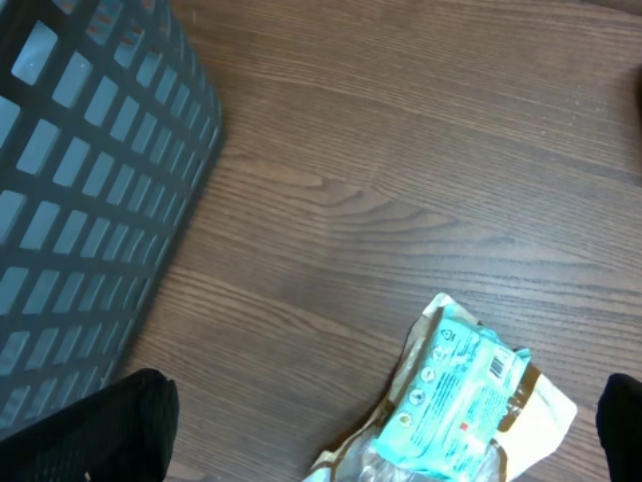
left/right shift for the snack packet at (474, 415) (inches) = right by 2.9
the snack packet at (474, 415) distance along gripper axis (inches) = 6.7
